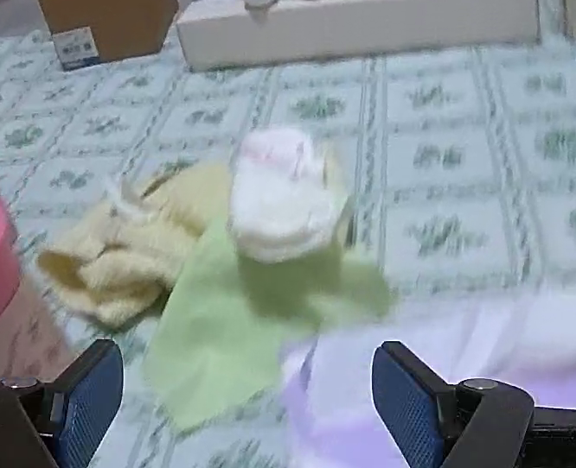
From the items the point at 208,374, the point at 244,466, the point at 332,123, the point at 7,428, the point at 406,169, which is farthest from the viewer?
the point at 332,123

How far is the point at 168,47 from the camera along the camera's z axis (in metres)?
0.73

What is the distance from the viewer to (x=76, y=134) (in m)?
0.60

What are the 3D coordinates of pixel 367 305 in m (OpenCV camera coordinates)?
(0.043, 0.038, 0.346)

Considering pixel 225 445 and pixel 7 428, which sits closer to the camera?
pixel 7 428

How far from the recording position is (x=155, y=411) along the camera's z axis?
1.119 feet

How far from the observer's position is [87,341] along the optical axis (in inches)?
15.32

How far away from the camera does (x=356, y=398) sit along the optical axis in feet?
0.79

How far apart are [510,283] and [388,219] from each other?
0.325 feet

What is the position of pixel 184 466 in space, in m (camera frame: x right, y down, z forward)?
(-0.051, 0.119, 0.310)

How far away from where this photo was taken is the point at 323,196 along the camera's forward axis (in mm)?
344

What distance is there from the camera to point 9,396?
0.290ft

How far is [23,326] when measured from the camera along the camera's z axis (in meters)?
0.28

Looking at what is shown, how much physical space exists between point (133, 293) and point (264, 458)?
5.55 inches

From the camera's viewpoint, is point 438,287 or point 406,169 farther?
point 406,169

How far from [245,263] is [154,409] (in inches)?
3.75

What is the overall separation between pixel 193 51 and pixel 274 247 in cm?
37.8
